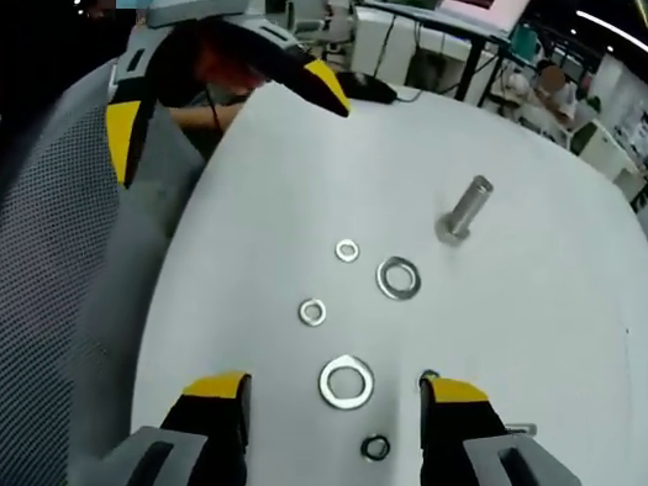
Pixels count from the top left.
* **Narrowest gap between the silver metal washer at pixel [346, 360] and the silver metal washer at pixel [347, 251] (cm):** 7
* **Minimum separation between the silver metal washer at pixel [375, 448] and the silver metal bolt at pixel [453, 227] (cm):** 17
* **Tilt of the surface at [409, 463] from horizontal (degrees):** 0
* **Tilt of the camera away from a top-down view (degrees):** 34
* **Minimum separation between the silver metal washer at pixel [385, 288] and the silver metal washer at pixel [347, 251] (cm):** 2
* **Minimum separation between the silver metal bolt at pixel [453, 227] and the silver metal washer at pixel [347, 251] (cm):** 8
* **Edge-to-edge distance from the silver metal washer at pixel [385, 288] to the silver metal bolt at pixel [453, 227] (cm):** 5
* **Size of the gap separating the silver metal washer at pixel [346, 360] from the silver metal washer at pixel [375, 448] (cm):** 2
